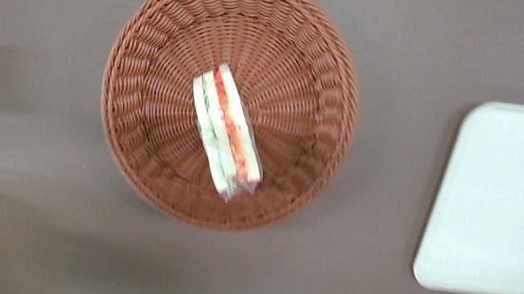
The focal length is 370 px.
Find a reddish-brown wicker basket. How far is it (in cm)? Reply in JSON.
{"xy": [136, 87], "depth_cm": 45.1}
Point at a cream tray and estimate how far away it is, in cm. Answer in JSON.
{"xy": [476, 211], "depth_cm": 49.8}
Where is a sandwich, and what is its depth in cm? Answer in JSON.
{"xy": [227, 133], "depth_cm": 39.0}
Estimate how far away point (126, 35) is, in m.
0.397
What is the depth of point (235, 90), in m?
0.410
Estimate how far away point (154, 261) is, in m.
0.550
